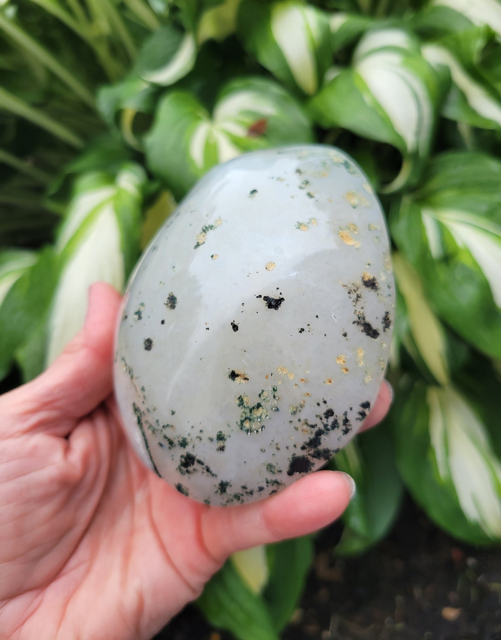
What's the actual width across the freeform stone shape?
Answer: about 93 mm
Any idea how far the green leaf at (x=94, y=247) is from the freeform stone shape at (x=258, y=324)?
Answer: about 119 mm
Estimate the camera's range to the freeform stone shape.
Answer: about 195 mm
